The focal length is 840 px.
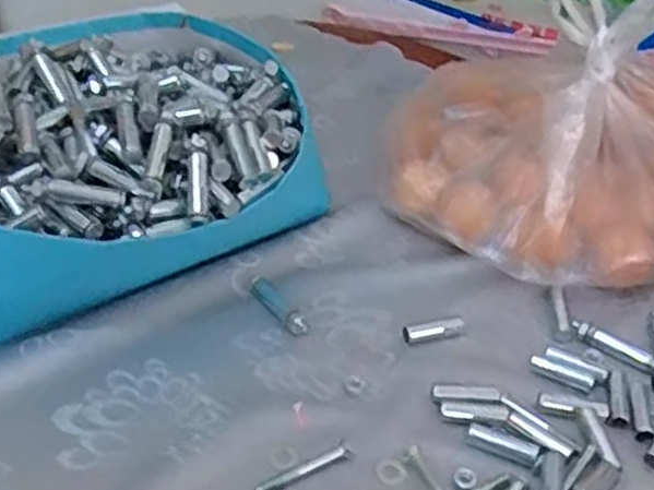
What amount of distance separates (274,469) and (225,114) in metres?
0.221

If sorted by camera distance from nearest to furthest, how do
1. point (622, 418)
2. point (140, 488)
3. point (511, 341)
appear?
1. point (140, 488)
2. point (622, 418)
3. point (511, 341)

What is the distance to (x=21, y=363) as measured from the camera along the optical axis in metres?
0.495

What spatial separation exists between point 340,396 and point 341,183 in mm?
230

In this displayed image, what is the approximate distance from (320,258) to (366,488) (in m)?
0.190

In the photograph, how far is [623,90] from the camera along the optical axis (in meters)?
0.578

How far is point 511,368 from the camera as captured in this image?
1.685 feet

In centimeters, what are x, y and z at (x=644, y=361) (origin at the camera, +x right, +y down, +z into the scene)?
(19.8, 7.3, 52.2)

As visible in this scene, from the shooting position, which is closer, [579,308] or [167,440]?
[167,440]

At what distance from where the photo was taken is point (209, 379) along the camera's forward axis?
0.501m

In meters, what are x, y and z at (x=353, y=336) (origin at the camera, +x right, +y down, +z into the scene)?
(0.017, 0.058, 0.532)

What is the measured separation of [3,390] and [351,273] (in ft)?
0.759

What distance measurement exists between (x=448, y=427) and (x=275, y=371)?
107mm

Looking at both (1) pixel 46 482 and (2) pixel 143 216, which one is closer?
(1) pixel 46 482

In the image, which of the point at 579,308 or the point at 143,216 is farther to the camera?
the point at 579,308

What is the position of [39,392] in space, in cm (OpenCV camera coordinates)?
(-16.3, 8.4, 48.1)

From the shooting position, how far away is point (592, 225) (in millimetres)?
573

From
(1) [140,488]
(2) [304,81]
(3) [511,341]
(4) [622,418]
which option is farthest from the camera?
(2) [304,81]

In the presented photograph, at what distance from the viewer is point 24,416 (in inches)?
18.46

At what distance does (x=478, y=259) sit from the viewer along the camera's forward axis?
0.589 meters

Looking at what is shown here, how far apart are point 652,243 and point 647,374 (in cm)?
9.9

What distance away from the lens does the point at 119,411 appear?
1.567 ft

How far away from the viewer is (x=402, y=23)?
2.970 ft
